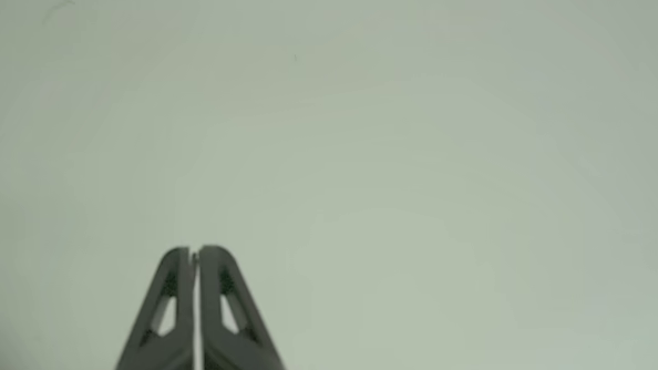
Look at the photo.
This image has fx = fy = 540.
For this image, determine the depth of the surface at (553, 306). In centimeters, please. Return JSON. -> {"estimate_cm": 83.4}
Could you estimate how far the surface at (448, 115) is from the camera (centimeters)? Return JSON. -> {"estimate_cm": 66.1}
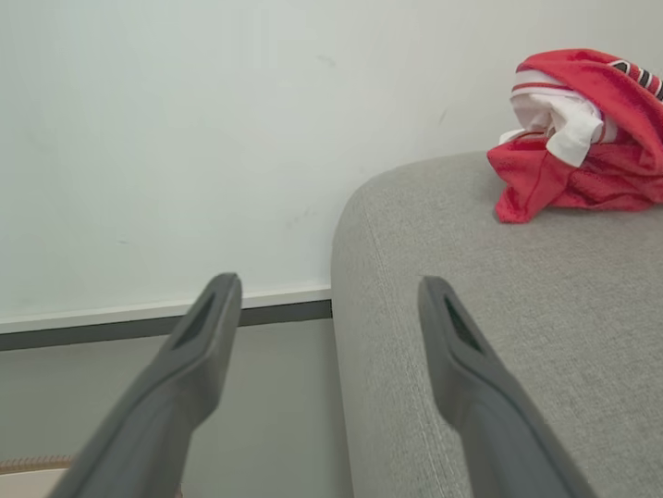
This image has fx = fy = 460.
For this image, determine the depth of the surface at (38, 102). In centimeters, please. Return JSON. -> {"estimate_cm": 60.9}
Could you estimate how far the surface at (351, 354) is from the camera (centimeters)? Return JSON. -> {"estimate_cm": 37.7}
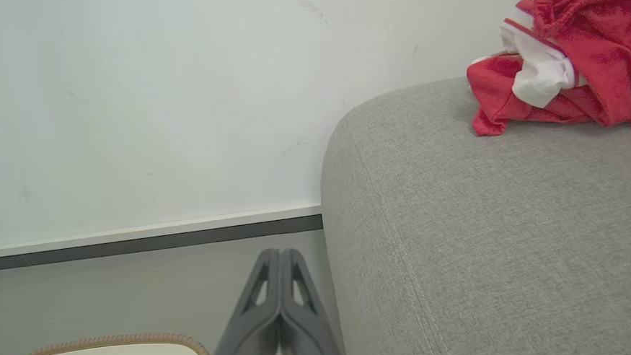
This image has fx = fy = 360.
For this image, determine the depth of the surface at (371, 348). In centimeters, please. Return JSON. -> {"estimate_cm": 24.9}
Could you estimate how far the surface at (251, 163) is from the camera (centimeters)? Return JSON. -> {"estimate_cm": 70.9}
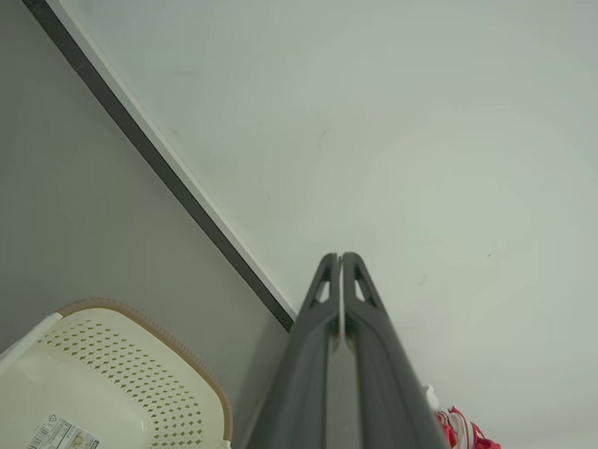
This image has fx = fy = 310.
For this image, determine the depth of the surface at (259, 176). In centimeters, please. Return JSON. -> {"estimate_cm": 67.8}
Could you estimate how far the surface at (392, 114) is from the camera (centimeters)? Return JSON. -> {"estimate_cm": 55.4}
